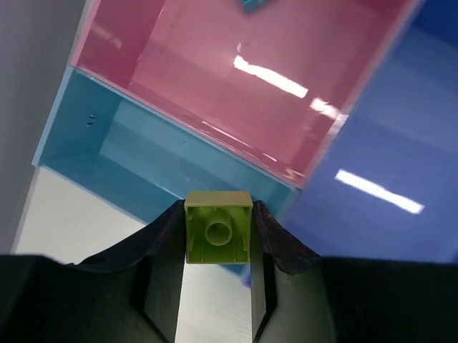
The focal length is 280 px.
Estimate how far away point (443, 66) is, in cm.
21.1
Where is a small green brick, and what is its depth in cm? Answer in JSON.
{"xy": [218, 216], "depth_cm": 12.9}
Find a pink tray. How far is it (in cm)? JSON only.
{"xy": [262, 81], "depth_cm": 23.0}
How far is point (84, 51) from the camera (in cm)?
17.8
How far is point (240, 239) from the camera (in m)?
0.13
